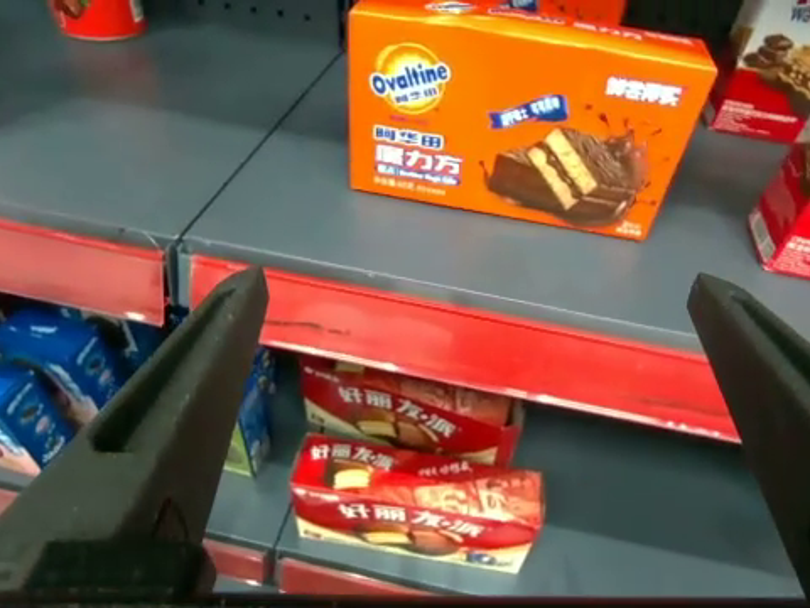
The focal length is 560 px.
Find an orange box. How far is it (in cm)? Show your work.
Location: (522, 119)
Edges: (350, 82), (686, 142)
Size in the image = sqrt((686 - 350)^2 + (142 - 82)^2) = 341 px
True size ≈ 17.6 cm
Depth = focal length * true size / size in the image = 560 * 17.6 / 341 = 28.9 cm
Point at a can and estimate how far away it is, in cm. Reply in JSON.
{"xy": [110, 26], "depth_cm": 45.6}
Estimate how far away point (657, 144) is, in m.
0.29
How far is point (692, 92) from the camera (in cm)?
27.1
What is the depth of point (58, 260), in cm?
29.5
